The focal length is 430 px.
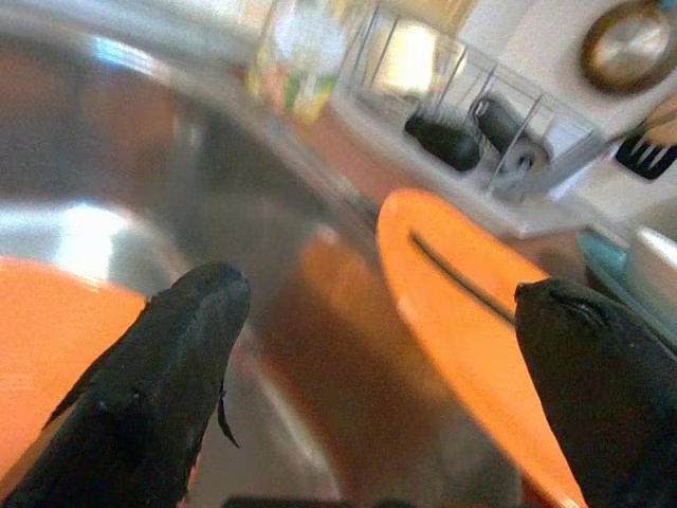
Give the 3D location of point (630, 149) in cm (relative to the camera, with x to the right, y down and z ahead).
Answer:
(47.6, -17.4, 69.8)

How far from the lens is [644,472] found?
0.203 ft

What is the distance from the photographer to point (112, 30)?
1.072 feet

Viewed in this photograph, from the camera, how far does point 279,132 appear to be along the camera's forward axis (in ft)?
1.084

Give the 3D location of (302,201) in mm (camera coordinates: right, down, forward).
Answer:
(-28, -37, 299)

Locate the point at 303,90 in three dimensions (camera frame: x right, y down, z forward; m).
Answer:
(-0.035, -0.147, 0.379)

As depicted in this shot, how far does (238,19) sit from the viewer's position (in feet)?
1.430

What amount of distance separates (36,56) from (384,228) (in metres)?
0.242

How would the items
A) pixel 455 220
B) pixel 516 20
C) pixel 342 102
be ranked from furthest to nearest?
pixel 516 20
pixel 342 102
pixel 455 220

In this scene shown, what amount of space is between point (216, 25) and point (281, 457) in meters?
0.392

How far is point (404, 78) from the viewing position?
0.483 meters

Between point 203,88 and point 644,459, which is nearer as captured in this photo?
point 644,459

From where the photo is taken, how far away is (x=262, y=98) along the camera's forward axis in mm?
375

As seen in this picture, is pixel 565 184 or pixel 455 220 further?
pixel 565 184

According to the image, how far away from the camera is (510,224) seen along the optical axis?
1.297ft

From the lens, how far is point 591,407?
0.073m

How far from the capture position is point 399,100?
0.498m

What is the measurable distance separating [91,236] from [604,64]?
2.553ft

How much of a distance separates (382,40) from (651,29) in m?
0.454

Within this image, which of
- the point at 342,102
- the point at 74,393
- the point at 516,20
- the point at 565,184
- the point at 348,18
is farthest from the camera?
the point at 516,20

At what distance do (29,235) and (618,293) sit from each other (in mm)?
457

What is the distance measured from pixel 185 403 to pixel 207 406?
10 millimetres

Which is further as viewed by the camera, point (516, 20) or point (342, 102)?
point (516, 20)
